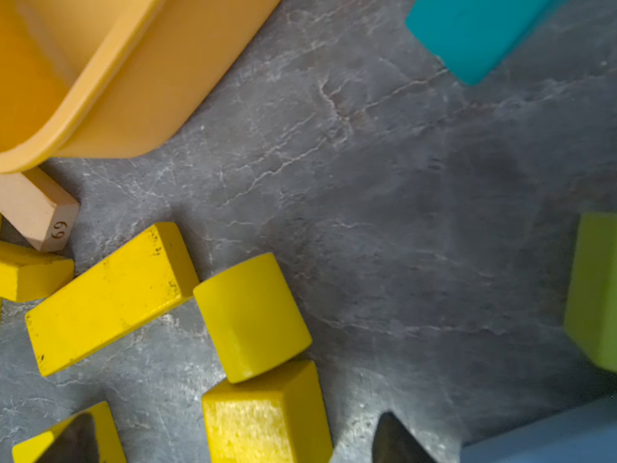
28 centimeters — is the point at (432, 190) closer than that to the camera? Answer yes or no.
Yes
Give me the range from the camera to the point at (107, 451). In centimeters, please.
Depth: 16.9 centimeters.
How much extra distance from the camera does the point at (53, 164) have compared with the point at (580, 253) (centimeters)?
Roughly 6.5 centimeters.
